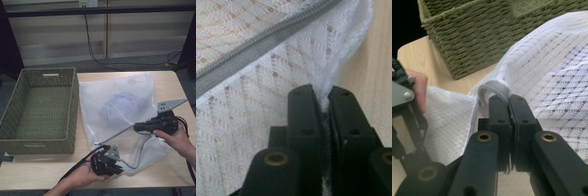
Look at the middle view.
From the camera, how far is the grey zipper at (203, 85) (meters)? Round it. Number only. 0.10
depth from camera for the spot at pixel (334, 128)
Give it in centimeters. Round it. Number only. 8
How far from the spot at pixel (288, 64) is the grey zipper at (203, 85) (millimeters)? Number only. 31
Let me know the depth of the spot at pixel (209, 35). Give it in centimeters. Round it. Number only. 13
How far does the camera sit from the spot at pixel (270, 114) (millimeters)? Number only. 104
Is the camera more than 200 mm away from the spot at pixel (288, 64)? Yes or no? No
